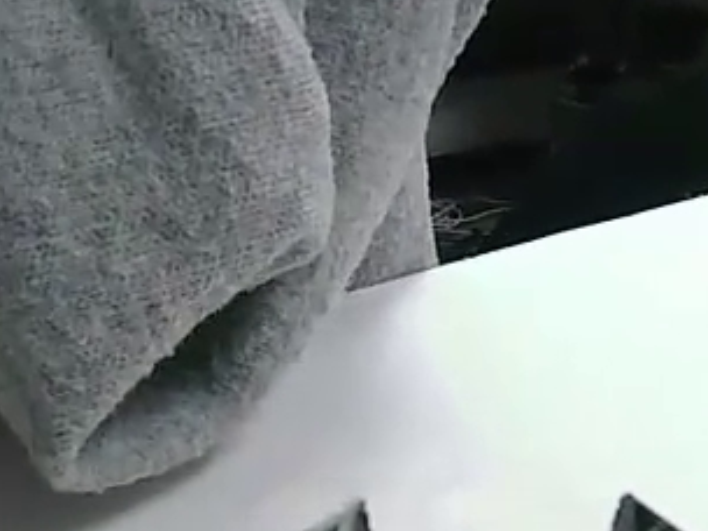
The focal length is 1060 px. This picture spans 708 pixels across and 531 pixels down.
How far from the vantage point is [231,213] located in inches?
12.49

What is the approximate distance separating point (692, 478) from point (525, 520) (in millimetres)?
65

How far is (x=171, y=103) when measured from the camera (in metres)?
0.306

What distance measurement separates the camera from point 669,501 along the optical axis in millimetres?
346

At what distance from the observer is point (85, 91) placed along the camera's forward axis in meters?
0.298

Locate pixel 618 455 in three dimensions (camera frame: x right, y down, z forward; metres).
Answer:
(0.093, 0.067, 0.365)

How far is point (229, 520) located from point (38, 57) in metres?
0.150

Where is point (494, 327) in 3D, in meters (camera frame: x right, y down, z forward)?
(0.058, 0.025, 0.431)

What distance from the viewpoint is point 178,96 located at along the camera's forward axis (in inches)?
12.05

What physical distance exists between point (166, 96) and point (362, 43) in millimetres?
93

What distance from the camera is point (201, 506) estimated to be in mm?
340

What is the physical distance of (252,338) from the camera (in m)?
0.357

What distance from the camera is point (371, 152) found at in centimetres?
38.9

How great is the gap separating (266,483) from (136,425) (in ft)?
0.155

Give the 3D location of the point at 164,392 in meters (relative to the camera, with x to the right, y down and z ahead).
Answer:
(-0.062, 0.042, 0.348)

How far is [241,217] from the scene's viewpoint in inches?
12.54

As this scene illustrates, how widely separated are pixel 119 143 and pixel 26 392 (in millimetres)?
77
